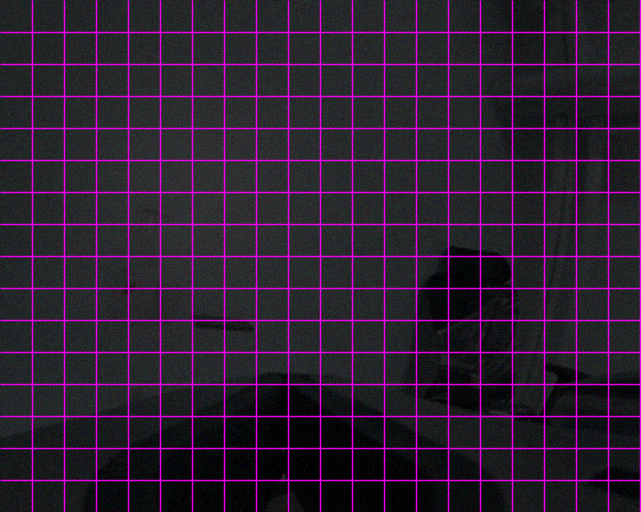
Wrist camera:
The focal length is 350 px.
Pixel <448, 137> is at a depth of 1.59 meters.
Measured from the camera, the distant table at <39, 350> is 0.52 meters away.
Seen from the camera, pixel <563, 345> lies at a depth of 1.73 meters.
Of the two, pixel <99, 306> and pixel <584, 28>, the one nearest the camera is pixel <99, 306>.
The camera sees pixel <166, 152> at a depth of 0.82 meters.
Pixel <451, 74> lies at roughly 1.54 meters from the camera.
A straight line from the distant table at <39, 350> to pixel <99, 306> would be 0.28 meters long.
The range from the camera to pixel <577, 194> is 1.76 meters.
